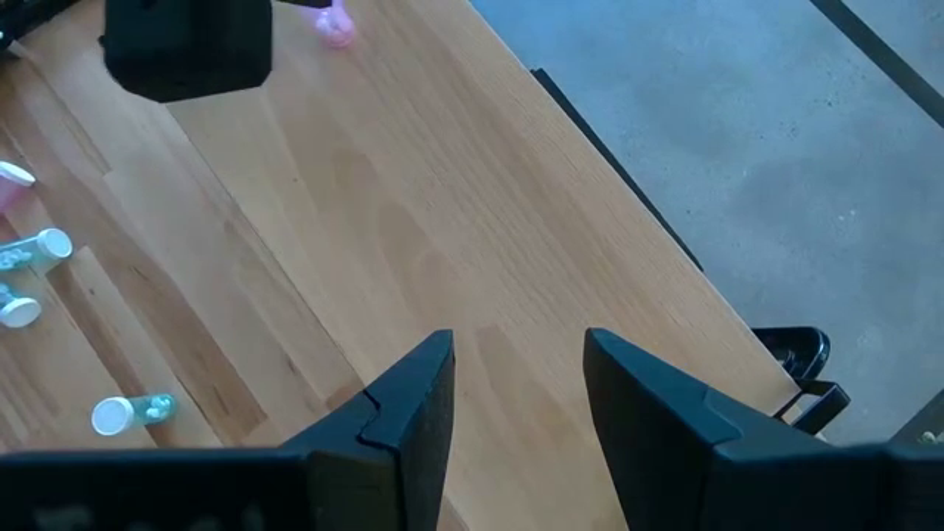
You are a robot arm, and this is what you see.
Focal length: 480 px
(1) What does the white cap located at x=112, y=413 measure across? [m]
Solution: 0.030 m
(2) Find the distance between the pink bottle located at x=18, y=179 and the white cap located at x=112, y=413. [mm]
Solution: 252 mm
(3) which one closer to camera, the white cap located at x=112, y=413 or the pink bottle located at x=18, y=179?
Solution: The white cap
